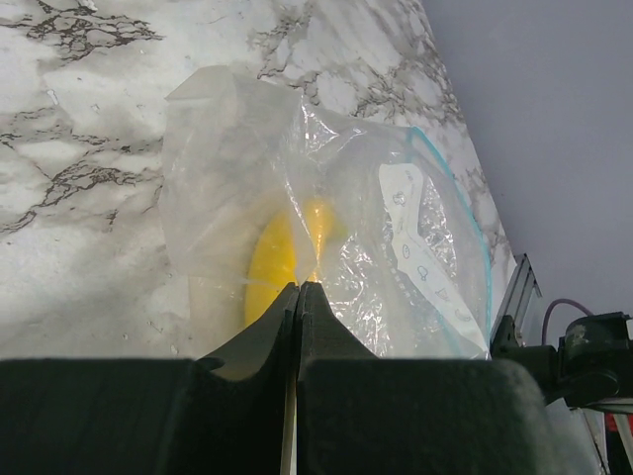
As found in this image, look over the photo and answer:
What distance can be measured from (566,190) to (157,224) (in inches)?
26.52

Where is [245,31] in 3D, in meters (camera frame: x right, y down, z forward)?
(-0.053, -0.151, 0.276)

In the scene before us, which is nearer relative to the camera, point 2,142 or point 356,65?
point 2,142

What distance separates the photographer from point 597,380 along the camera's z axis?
396 mm

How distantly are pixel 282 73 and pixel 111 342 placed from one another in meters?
0.226

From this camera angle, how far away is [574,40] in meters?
0.569

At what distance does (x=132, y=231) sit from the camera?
0.179 metres

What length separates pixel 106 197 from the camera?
6.85 inches

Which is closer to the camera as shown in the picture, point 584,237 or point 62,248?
point 62,248

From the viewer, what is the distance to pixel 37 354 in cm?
14.1

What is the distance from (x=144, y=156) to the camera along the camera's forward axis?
0.633ft

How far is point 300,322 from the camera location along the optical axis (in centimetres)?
10.2

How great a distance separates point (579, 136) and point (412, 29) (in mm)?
312

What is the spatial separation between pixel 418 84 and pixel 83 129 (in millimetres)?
456

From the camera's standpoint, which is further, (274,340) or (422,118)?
(422,118)

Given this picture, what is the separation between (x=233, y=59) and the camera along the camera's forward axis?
10.16 inches

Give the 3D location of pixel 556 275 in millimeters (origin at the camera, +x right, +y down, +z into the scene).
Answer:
(432, 60, 704)
